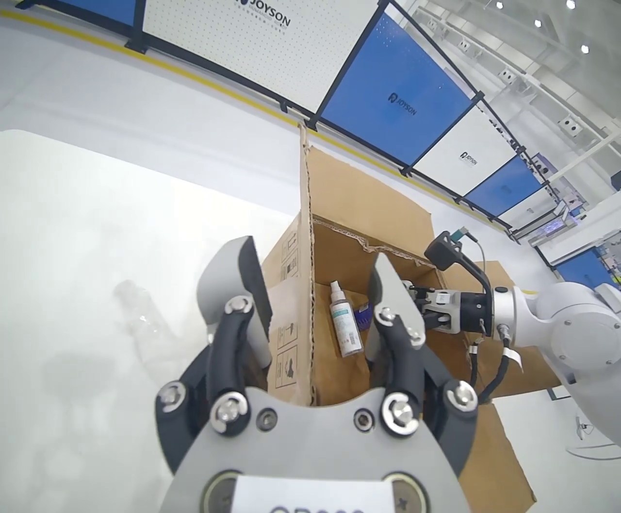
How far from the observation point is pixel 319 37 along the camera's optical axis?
68.20 inches

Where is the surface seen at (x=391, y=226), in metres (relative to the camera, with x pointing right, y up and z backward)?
(0.132, 0.054, -0.406)

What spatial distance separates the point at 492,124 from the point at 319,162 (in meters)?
3.529

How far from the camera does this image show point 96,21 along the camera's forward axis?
134.8cm

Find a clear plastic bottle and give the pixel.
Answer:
(141, 316)

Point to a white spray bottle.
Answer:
(345, 320)

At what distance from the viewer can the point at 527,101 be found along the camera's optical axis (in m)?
4.126

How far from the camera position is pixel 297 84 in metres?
2.005

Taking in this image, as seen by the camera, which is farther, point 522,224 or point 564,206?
point 522,224

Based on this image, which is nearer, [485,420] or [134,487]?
[134,487]

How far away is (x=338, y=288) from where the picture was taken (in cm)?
45.0

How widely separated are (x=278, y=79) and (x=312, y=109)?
411 mm

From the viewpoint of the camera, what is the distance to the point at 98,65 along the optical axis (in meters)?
1.248

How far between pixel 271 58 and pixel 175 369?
2309 millimetres

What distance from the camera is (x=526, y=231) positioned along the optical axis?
16.656 ft

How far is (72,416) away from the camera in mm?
210

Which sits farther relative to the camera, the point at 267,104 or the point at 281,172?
the point at 267,104

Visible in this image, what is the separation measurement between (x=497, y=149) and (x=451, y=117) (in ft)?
3.550

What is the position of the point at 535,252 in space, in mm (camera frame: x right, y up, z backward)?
(5591, 101, -5625)
